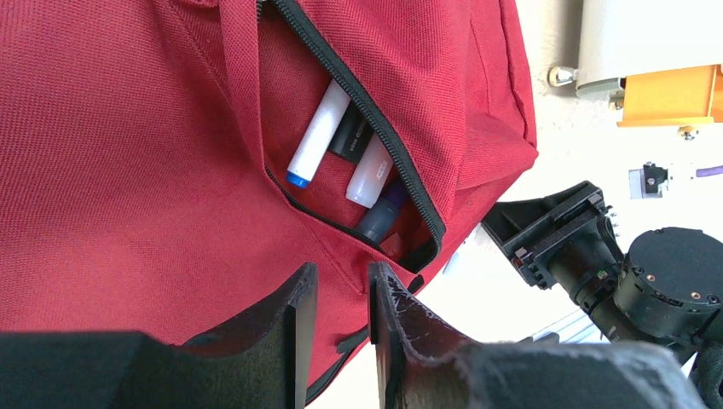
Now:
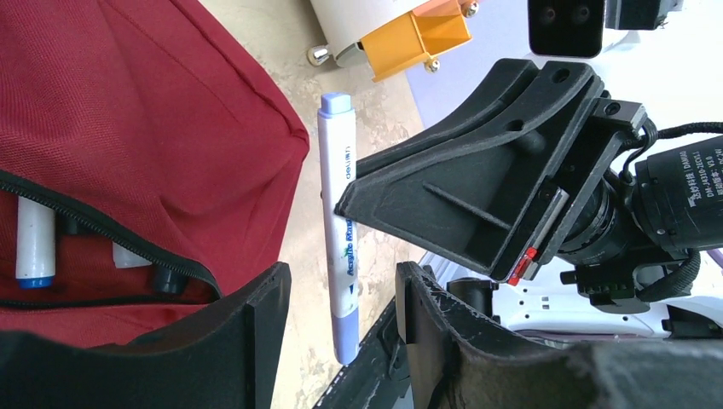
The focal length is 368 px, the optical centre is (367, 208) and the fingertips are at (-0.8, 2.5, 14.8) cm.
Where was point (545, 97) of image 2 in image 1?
out of view
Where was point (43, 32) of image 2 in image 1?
out of view
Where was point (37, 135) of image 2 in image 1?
[404, 57]
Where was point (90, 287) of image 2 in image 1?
[317, 203]
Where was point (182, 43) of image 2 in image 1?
[484, 17]
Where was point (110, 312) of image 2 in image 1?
[320, 232]
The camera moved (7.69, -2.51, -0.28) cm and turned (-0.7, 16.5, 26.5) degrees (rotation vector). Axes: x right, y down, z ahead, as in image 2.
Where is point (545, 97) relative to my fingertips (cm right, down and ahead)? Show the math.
Same point in image 1: out of view, so can't triangulate
Depth ≈ 15.5 cm
Right of the camera = (x - centre x) * depth / focal length = (545 - 367) * 15.5 / 368 = 7.5 cm
Down from the camera = (y - centre y) * depth / focal length = (97 - 208) * 15.5 / 368 = -4.7 cm
Offset = (right, down, depth) - fingertips = (7.5, -4.7, 15.5) - (-0.8, 2.5, 14.8) = (8.3, -7.2, 0.7) cm
Between the fingers? no
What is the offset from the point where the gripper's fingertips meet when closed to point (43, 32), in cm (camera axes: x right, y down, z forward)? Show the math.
Same point in image 1: out of view, so can't triangulate
Depth ≈ 16.5 cm
Right of the camera ≈ -14.7 cm
Down from the camera ≈ -8.0 cm
Offset = (right, down, depth) - fingertips = (-14.7, -8.0, 16.5) - (-0.8, 2.5, 14.8) = (-13.9, -10.5, 1.7) cm
Between the fingers? no
